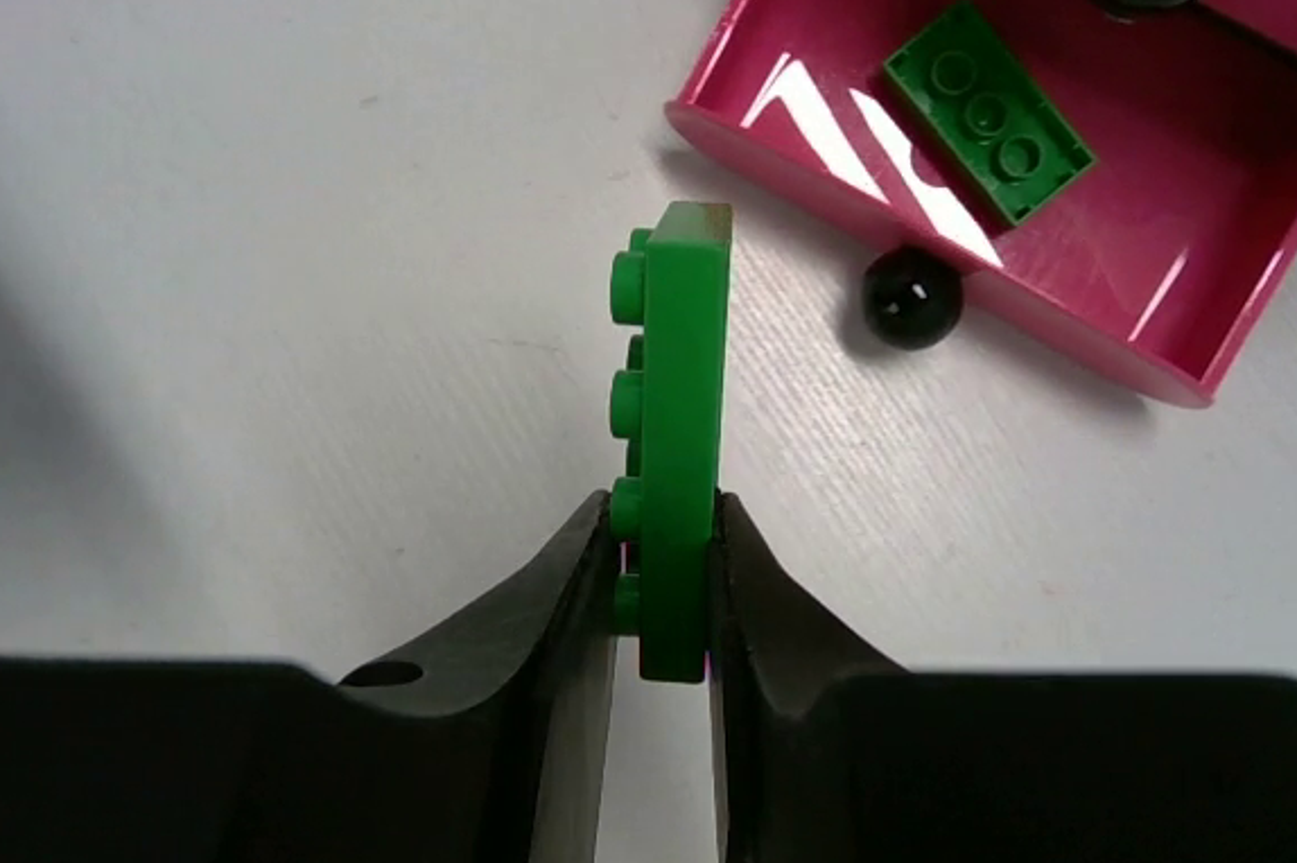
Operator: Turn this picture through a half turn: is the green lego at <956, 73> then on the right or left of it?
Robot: left
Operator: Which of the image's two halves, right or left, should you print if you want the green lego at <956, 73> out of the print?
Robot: left
